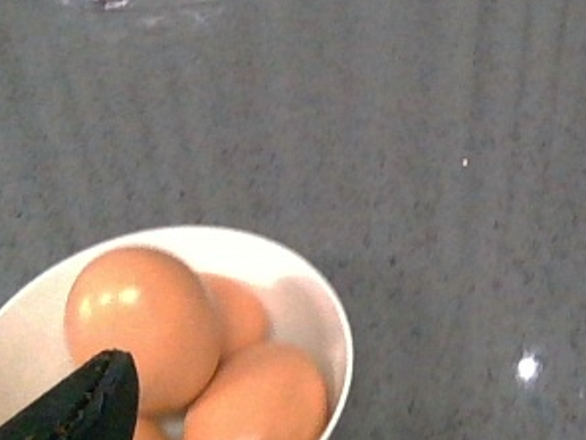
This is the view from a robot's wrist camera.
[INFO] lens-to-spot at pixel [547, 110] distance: 424 mm.
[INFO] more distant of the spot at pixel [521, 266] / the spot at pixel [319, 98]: The spot at pixel [319, 98].
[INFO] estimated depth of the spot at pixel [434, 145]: 404 mm.
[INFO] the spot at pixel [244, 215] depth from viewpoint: 372 mm.
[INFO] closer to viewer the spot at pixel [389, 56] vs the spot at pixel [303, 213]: The spot at pixel [303, 213].
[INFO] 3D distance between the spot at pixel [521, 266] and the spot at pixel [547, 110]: 129 mm.
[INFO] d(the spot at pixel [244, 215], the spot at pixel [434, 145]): 107 mm.
